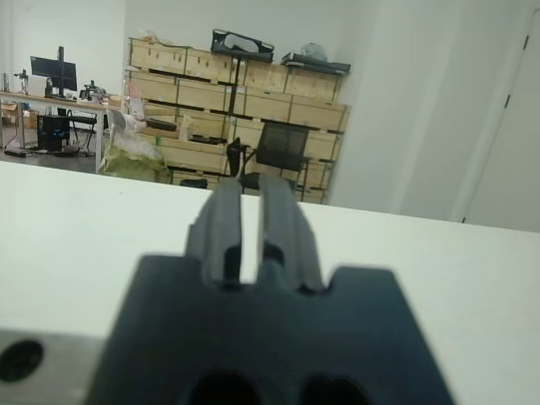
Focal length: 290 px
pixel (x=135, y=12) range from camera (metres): 2.75
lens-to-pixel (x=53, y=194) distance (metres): 0.47
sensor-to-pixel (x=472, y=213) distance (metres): 2.50
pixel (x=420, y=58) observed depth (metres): 2.47
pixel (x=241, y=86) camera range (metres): 2.69
